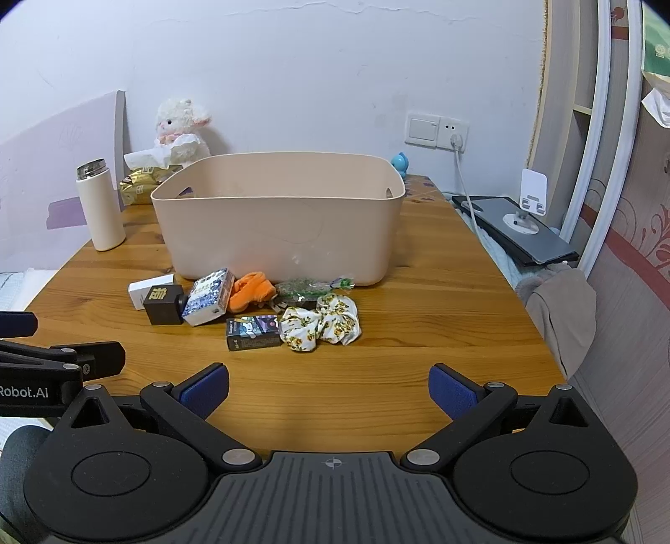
is pixel <269, 91> nearer to camera compared to pixel <225, 210>
Answer: No
Find the depth of pixel <388, 294>. Give it in cm. Answer in a sentence.
Answer: The camera is 36.4 centimeters from pixel <388, 294>.
In three-dimensional space, how far apart are pixel <560, 154> and pixel <388, 294> in cm? Tell me briefly.
Answer: About 80.2 centimeters.
How far do you reckon pixel <269, 91> is from pixel <523, 365> in cm? Tell me briefly.
Answer: Best guess: 77.1 centimeters.
Is the gap between the camera and pixel <523, 365> smaller than 16 centimeters?
Answer: No
